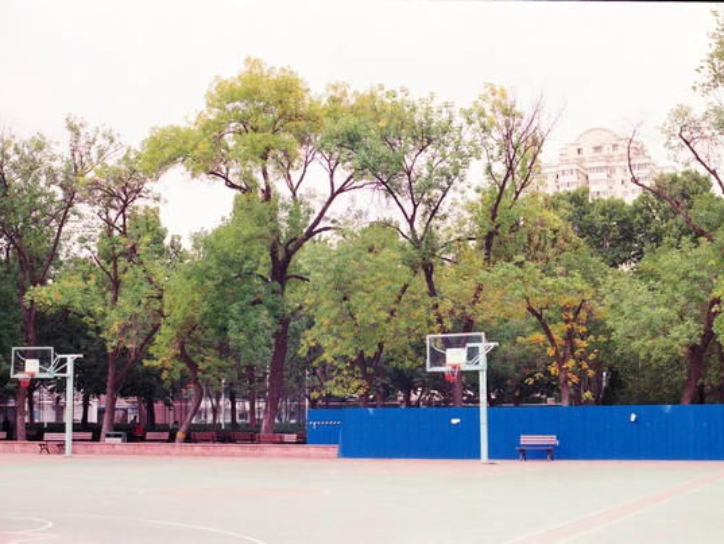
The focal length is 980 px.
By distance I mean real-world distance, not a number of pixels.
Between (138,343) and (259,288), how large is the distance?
21.4 ft

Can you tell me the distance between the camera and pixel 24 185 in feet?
159

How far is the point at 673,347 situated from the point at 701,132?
8.21m

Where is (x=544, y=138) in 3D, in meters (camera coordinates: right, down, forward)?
(7.61, -5.58, 40.79)

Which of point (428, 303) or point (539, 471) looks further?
point (428, 303)

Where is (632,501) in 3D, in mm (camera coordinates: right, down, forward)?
(4923, 4164, 17713)

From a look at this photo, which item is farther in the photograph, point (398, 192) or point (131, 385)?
point (131, 385)

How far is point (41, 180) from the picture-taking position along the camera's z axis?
48842mm

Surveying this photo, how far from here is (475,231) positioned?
4237 centimetres

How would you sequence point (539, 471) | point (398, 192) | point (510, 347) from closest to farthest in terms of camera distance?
1. point (539, 471)
2. point (398, 192)
3. point (510, 347)

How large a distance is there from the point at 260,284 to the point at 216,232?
322 cm

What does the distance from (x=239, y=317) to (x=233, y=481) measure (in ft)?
54.8

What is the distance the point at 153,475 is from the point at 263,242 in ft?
54.7

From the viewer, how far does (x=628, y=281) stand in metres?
43.9

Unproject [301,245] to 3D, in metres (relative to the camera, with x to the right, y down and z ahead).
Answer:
(-2.77, -1.23, 44.58)

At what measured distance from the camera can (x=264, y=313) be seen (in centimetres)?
4253

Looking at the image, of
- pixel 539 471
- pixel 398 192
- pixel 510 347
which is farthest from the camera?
pixel 510 347

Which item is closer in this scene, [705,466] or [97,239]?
[705,466]

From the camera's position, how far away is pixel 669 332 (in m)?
37.3

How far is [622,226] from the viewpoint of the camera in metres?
59.4

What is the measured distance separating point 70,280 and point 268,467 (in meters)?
19.4

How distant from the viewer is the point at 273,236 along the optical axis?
43.2 meters

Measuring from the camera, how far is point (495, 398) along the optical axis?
67369 mm
